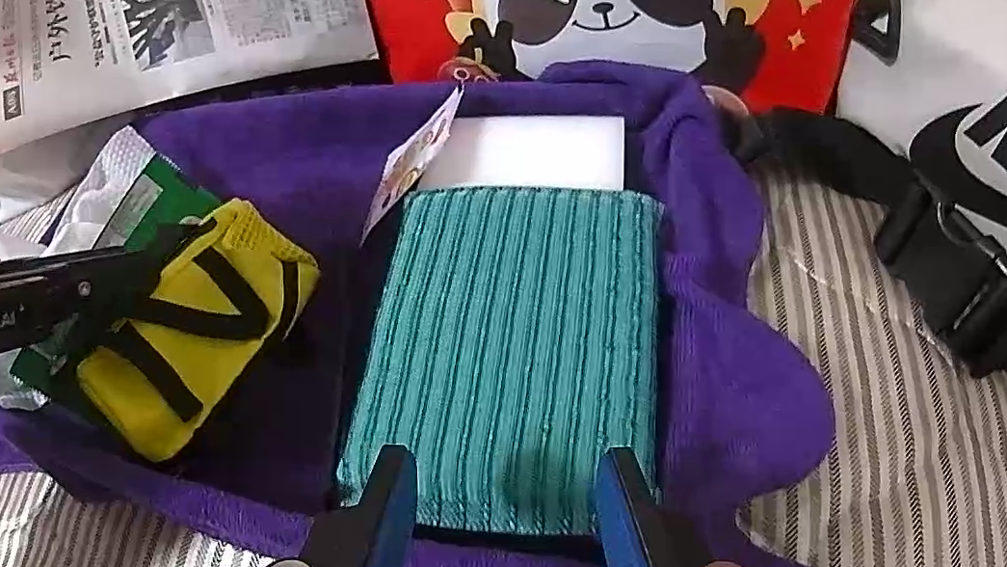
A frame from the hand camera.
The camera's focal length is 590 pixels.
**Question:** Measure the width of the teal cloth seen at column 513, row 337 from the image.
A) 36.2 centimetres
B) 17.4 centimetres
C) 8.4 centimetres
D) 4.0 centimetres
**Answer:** C)

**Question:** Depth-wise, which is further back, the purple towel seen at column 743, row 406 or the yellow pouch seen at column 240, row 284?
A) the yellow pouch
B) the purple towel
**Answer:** A)

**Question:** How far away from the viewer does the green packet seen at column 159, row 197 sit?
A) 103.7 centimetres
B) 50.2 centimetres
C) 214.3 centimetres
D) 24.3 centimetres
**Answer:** D)

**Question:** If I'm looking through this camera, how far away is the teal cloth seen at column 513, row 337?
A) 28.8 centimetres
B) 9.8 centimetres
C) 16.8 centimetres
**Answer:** C)

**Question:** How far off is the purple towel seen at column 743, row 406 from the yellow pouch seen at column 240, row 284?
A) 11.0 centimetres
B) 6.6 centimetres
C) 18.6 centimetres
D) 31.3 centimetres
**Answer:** C)

